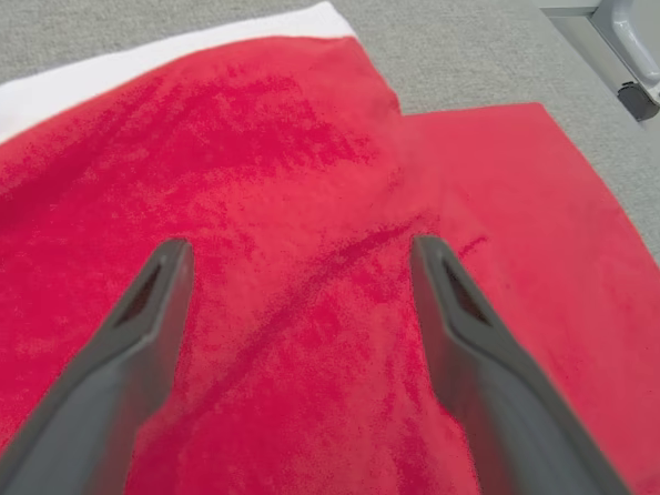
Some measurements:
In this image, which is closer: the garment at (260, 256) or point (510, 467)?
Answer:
The nearer one is point (510, 467).
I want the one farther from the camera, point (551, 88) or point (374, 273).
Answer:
I'd go with point (551, 88).
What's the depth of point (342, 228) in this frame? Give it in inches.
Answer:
Depth: 5.0 inches.
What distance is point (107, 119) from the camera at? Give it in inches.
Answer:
I'd say 4.5 inches.
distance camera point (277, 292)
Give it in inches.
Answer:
4.7 inches.
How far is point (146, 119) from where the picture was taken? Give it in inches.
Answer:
I'd say 4.7 inches.
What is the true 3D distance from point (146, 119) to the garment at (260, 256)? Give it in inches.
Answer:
That's roughly 1.6 inches.
